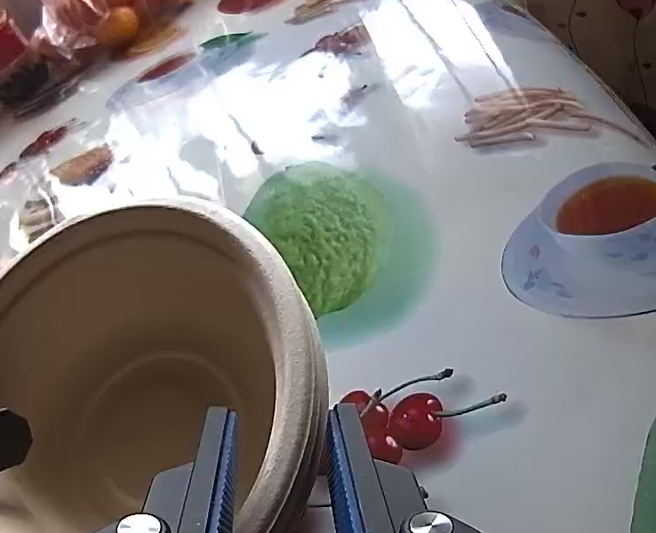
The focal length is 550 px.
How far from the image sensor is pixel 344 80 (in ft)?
0.971

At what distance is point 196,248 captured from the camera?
0.541 feet

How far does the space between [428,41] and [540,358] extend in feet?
0.657

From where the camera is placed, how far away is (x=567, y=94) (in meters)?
0.229

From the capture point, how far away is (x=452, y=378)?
17.1 cm

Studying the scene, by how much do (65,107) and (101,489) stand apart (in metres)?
0.368

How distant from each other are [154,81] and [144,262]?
26.7 centimetres

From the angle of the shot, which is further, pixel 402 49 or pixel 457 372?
pixel 402 49

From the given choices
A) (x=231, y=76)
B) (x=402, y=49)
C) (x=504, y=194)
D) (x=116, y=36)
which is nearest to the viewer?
(x=504, y=194)

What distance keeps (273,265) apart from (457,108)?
0.154 meters

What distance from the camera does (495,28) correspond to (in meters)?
0.277

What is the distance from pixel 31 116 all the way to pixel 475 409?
18.19 inches

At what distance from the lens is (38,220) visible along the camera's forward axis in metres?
0.319

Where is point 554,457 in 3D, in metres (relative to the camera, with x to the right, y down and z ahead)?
(0.067, 0.055, 0.143)

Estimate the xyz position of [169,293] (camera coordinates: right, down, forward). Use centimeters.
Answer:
(-5.2, 0.9, 17.5)

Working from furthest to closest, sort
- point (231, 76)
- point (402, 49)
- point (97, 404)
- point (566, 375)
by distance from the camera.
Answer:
point (231, 76) > point (402, 49) > point (97, 404) > point (566, 375)

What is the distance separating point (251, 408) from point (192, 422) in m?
0.024

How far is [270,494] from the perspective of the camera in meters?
0.107

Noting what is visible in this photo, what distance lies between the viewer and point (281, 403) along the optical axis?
11.6 centimetres

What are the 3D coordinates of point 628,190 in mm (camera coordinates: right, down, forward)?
(117, -30, 188)

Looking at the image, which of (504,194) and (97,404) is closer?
(97,404)

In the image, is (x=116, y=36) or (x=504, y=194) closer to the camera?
(x=504, y=194)

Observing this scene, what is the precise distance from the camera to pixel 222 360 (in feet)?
0.571
